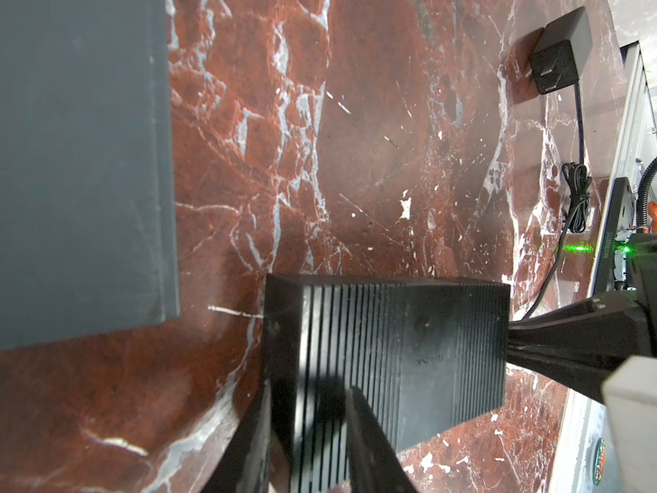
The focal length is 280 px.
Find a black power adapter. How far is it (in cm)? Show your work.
Pixel: (557, 58)
Endpoints: (552, 21), (573, 83)
Apparent size = sqrt((573 - 552)^2 + (83 - 21)^2) = 65 px
Physical size: about 5.2 cm
Depth = focal length * physical size / apparent size = 280 * 5.2 / 65 = 22.4 cm
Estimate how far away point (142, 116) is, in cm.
6.4
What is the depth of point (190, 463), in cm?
9.5
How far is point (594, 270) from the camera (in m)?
0.334
